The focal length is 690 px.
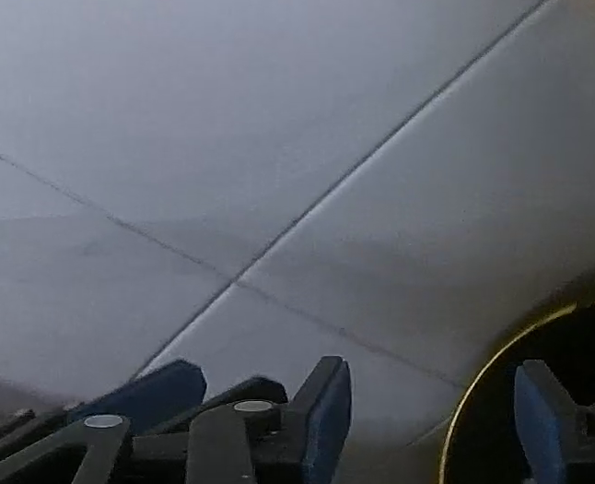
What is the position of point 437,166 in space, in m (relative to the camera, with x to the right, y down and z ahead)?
(0.067, -0.037, 0.327)

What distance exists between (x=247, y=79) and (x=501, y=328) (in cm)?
25.4

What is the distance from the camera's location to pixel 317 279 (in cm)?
36.3

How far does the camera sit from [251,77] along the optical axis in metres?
0.27

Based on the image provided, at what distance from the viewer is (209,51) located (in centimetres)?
26.1

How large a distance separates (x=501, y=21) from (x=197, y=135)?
0.459 ft

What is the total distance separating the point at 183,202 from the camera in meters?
0.31

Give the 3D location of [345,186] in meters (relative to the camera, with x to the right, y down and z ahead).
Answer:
(0.023, -0.026, 0.324)

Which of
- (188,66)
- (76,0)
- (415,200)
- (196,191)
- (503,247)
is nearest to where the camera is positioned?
(76,0)

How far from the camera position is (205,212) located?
0.32 m

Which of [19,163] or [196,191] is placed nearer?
[19,163]

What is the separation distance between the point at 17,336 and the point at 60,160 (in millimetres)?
115

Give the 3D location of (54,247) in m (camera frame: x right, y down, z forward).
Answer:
(-0.115, 0.003, 0.309)

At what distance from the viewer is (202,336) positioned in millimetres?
373

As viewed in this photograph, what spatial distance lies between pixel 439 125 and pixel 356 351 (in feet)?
0.53

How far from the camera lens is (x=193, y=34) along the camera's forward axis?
10.02 inches

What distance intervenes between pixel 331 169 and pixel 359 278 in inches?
3.11

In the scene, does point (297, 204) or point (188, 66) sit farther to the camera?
point (297, 204)

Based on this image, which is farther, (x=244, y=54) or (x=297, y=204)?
(x=297, y=204)

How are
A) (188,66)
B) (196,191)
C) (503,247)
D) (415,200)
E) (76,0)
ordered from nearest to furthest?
1. (76,0)
2. (188,66)
3. (196,191)
4. (415,200)
5. (503,247)

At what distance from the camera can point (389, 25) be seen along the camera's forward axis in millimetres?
270

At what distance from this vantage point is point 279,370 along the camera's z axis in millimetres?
409

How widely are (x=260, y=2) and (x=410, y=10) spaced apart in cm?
6.3
